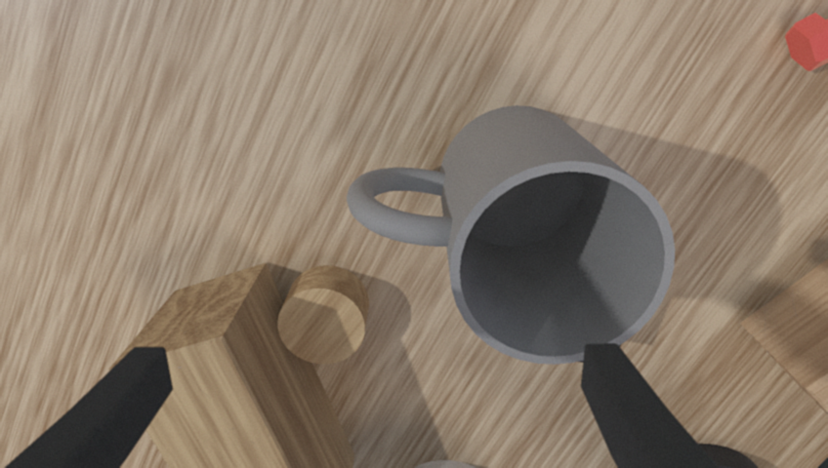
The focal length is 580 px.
- What forward advance puts the fingertips level with the cylinder at x=324, y=315 (inches)? Answer in JSON.
- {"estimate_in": 5.3}
- What distance lies between pixel x=818, y=237 and the tips of the gripper (inches)? Answer in JSON.
- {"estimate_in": 10.1}
- how far do I still have to push forward to be even with the mug at x=535, y=237
[inches] Answer in JSON.
- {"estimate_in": 6.1}
- The block at x=238, y=382 is the target. How far do I shift sideways and vertically to align (inches)? Answer in JSON. Use signs: + is right and down.
- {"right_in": -2.4, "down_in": 2.6}
- left shift needed to align gripper with the mug at x=535, y=237? Answer in JSON.
- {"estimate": false}
- What would it take, sideways and vertically, for the arm to point at pixel x=328, y=22 (inches)? Answer in JSON. Count right and down as positive.
- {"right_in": -1.2, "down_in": -2.6}
